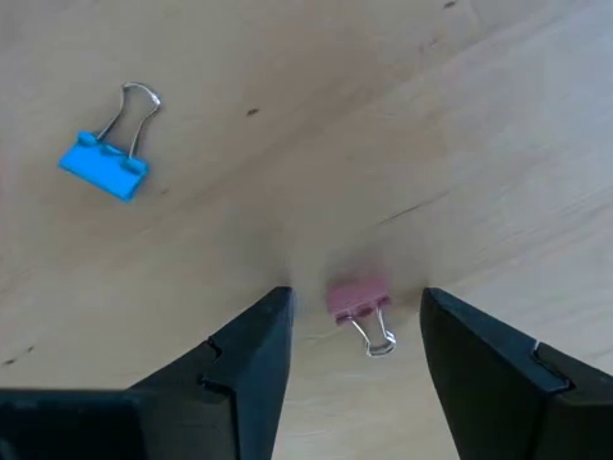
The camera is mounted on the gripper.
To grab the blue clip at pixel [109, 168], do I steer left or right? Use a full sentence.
With respect to the fingers, the blue clip at pixel [109, 168] is located on the left.

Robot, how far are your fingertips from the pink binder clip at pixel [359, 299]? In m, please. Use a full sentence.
The pink binder clip at pixel [359, 299] sits 0.008 m from the gripper's fingertips.

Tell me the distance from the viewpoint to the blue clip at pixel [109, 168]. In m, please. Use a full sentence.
The blue clip at pixel [109, 168] appears at a camera distance of 0.087 m.

